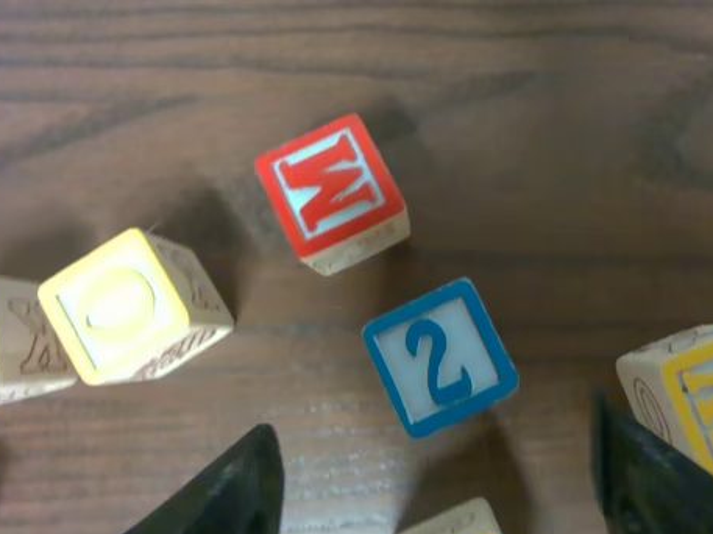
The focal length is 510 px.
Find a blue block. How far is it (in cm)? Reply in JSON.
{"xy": [434, 344], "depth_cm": 12.0}
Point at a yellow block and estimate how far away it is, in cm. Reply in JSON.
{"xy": [133, 305], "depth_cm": 12.2}
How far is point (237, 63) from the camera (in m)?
0.165
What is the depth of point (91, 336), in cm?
12.2
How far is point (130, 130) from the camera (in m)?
0.162
